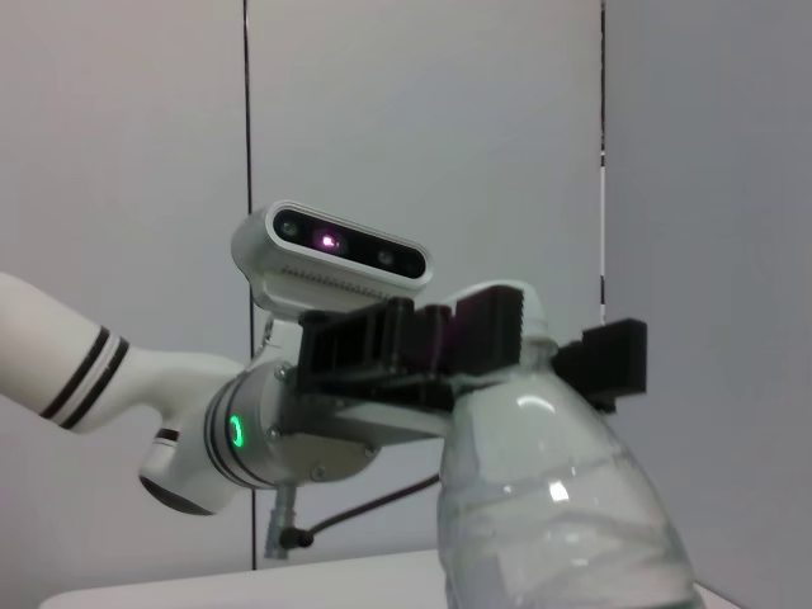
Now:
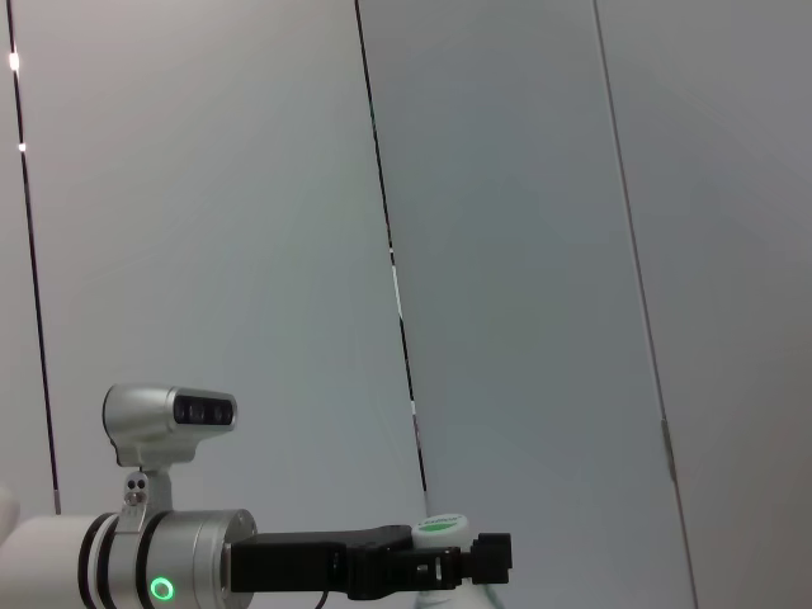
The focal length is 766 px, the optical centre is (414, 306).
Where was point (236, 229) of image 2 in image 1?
[442, 122]
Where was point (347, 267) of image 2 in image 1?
[551, 172]
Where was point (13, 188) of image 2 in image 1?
[234, 64]
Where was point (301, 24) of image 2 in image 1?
out of view
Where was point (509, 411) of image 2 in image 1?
[716, 351]
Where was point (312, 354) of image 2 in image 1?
[504, 261]
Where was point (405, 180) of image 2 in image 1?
[629, 80]
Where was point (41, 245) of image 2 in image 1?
[255, 124]
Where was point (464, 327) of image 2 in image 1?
[676, 252]
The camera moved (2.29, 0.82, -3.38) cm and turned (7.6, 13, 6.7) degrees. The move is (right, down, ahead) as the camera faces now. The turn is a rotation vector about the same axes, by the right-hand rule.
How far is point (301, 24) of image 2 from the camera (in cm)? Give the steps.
Match in image 1: out of view, so can't triangulate
Depth ≈ 95.6 cm
